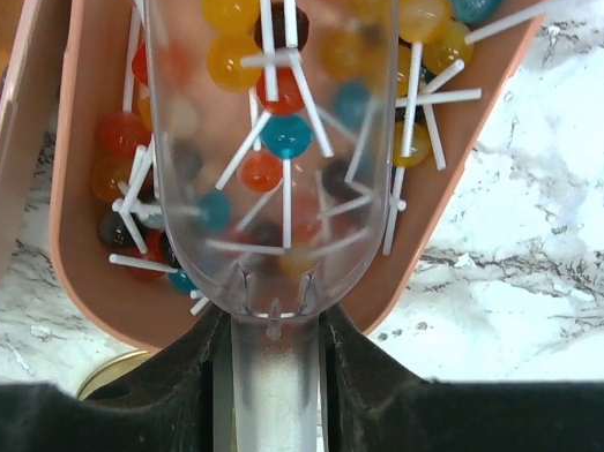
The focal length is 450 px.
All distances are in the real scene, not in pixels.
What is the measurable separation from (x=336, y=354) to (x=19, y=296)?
0.461ft

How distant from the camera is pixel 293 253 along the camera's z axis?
12.6 centimetres

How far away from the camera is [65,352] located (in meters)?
0.187

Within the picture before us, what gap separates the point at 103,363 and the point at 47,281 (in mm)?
46

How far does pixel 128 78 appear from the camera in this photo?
5.33 inches

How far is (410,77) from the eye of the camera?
12.7 cm

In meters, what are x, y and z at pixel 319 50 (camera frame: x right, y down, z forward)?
(0.005, -0.047, 0.122)

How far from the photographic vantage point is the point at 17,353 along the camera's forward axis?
0.184 meters

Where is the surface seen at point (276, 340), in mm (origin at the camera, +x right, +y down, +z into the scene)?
(-7, 31, 122)

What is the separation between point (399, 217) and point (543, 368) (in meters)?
0.156

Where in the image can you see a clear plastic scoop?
(273, 138)

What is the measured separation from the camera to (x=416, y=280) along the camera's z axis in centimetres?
19.7

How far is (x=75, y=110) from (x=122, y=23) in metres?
0.034

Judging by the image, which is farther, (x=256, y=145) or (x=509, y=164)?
(x=509, y=164)

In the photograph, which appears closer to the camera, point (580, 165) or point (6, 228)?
point (6, 228)

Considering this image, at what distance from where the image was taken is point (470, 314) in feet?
0.694

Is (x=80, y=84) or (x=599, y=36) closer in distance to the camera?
(x=80, y=84)

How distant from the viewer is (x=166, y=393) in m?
0.071
